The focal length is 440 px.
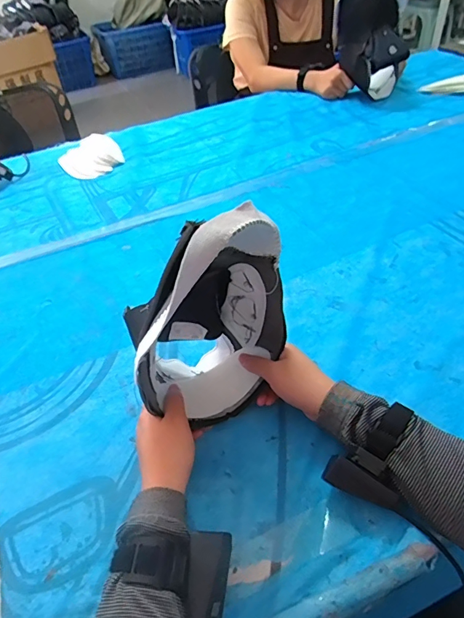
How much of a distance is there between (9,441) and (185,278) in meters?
0.366

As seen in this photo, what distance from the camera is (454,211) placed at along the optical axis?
84.9cm

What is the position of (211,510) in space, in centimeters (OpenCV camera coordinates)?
(-2.2, 21.4, 45.6)

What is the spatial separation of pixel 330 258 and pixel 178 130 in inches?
26.43

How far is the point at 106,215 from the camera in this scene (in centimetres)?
91.5

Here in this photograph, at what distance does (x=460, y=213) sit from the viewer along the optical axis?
0.840 meters

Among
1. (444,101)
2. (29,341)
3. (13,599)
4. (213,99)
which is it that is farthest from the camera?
(213,99)

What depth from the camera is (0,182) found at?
40.22 inches

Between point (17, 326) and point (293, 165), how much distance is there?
67.9 centimetres

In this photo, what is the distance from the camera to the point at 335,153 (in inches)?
41.05

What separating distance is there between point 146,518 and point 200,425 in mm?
143

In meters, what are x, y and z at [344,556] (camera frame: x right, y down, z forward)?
(0.107, 0.237, 0.412)

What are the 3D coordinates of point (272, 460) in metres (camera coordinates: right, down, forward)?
(0.046, 0.172, 0.489)

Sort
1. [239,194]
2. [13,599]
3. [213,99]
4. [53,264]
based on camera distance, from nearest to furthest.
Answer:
[13,599] → [53,264] → [239,194] → [213,99]

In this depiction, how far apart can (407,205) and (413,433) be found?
1.888 feet

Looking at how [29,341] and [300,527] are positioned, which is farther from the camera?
[29,341]

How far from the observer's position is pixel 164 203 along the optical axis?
3.060 feet

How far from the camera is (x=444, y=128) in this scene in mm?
1137

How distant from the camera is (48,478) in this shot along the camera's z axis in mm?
495

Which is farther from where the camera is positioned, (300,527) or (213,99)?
(213,99)

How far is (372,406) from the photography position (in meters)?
0.452

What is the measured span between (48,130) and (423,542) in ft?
5.819
